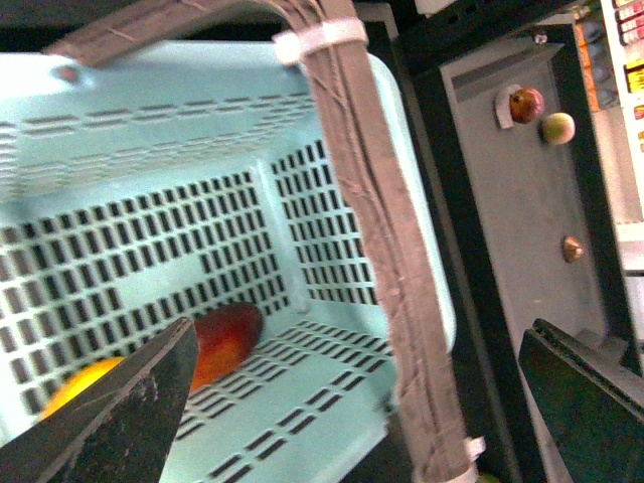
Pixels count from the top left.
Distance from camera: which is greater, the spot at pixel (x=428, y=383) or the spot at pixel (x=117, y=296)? The spot at pixel (x=117, y=296) is farther.
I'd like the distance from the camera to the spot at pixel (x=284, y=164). That's 43.9 cm.
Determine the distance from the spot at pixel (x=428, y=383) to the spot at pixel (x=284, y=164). Just about 32.0 cm.
